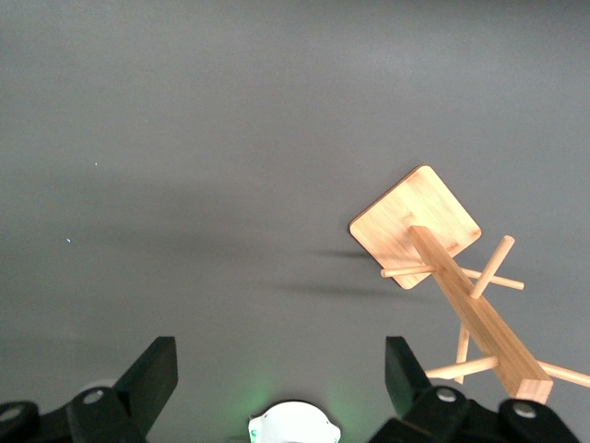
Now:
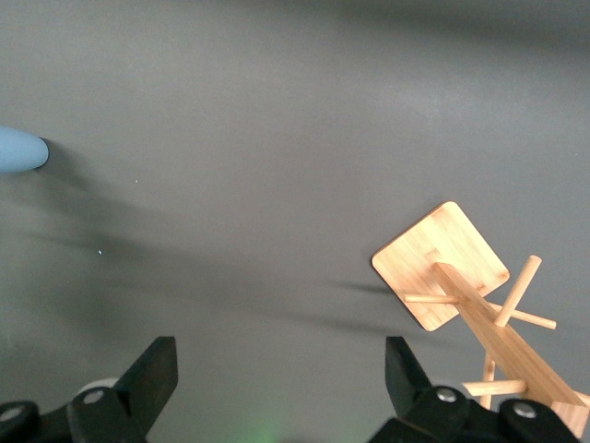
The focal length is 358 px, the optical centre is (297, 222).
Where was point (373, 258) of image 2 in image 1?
[351, 226]
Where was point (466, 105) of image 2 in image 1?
[440, 64]
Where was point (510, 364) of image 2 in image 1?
[483, 337]
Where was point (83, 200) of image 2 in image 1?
[41, 188]
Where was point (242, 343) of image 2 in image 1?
[229, 315]
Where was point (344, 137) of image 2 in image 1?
[315, 104]
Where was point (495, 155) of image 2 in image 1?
[468, 115]
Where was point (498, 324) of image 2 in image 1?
[473, 296]
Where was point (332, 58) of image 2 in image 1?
[296, 16]
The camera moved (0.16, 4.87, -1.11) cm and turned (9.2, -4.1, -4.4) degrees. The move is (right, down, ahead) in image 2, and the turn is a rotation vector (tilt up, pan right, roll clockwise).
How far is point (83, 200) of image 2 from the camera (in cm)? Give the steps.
In image 1: (41, 188)
Lens distortion: small
With the camera's turn undone = (41, 188) rotated by (-9.2, 4.1, 4.4) degrees = (80, 228)
Disparity in y = 228 - 200 = 28 px
Pixels from centre = 228 - 222 = 6 px
Depth = (focal length * move down - pixels from centre * move ahead) / disparity = (358 * 4.87 - 6 * (-1.11)) / 28 = (1743.46 - (-6.66)) / 28 = 1750.12 / 28 = 62.5 cm
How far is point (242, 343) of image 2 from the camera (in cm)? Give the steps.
In image 1: (229, 315)
Lens distortion: small
With the camera's turn undone = (229, 315) rotated by (-9.2, 4.1, 4.4) degrees = (243, 373)
Disparity in y = 373 - 343 = 30 px
Pixels from centre = 373 - 222 = 151 px
Depth = (focal length * move down - pixels from centre * move ahead) / disparity = (358 * 4.87 - 151 * (-1.11)) / 30 = (1743.46 - (-167.61)) / 30 = 1911.07 / 30 = 63.7 cm
